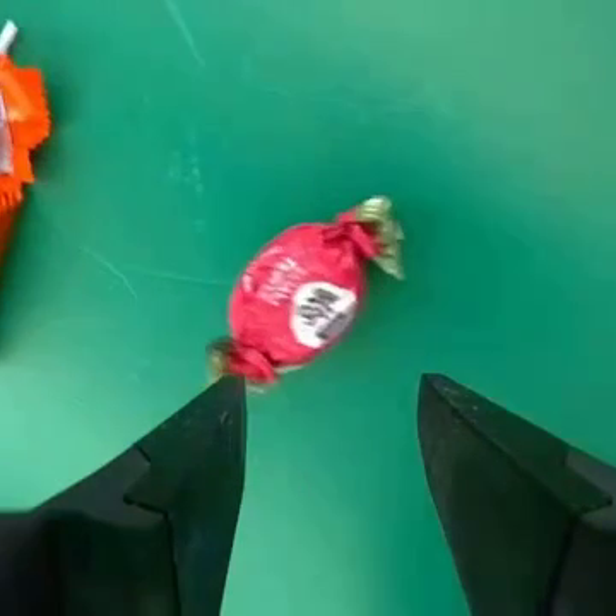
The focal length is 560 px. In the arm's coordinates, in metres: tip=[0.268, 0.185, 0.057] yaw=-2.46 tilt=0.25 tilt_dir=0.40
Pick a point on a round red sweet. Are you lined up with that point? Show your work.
Round red sweet: pixel (305, 295)
Where the gripper would land: (368, 316)
Error right in the picture ≈ -0.014 m
Error up in the picture ≈ 0.011 m
Picture right, in the arm's axes = (cos(yaw), sin(yaw)) = (cos(-2.46), sin(-2.46)) = (-0.777, -0.630)
Picture up, in the arm's axes = (-sin(yaw), cos(yaw)) = (0.630, -0.777)
Move = error right × picture right + error up × picture up = -0.014 × (-0.777, -0.630) + 0.011 × (0.630, -0.777) = (0.018, 0.000) m
Goal = tip + move = (0.268, 0.185) + (0.018, 0.000) = (0.286, 0.185) m
Length of the move = √(0.018² + 0.000²) = 0.018 m
Lined up (within 0.02 m)? 0.018 < 0.02, so yes
